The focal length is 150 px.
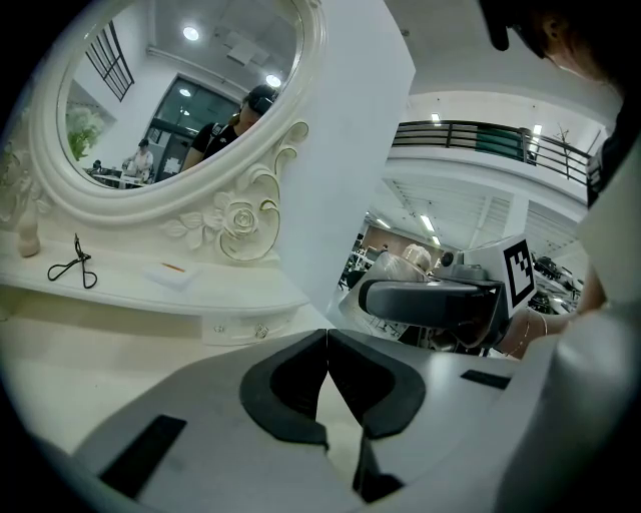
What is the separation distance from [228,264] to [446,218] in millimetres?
4037

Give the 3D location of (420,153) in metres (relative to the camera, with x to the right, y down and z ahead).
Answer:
(1.285, -1.354, 1.550)

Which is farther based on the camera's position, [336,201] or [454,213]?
[454,213]

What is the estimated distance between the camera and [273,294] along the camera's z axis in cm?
21.8

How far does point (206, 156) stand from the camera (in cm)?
18.3

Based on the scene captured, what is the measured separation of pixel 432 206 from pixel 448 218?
1.901ft

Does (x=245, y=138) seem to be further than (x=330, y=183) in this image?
No

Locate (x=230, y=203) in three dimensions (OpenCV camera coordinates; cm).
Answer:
(-14.1, -8.2, 20.7)

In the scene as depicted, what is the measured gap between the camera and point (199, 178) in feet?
0.52

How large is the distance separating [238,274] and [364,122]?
0.51 m

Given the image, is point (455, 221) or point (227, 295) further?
point (455, 221)

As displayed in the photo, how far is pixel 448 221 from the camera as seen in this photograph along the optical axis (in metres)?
2.86

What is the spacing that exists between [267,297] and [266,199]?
0.533ft

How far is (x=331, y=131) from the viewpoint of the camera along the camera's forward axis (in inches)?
11.99

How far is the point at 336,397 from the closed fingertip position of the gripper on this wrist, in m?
0.14

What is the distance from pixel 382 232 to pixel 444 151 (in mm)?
3147

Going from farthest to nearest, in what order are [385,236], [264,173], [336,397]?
[385,236]
[264,173]
[336,397]

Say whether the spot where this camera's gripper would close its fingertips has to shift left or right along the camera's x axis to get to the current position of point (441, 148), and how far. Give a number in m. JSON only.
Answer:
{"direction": "right", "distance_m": 1.459}

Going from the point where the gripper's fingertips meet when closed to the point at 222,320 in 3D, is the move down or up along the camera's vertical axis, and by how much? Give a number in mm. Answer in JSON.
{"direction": "down", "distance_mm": 23}

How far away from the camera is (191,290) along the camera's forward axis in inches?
5.61

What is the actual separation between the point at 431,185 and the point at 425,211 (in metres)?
1.38

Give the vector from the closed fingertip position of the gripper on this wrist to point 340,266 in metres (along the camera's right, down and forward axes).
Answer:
(0.052, -0.022, 0.392)

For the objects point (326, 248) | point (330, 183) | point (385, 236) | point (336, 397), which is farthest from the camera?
point (385, 236)

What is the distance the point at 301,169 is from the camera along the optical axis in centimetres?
30.6

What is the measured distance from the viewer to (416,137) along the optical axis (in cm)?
172.4

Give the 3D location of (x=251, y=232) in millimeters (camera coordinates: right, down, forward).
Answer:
(-117, -40, 236)

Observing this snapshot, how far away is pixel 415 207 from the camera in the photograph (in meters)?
3.09
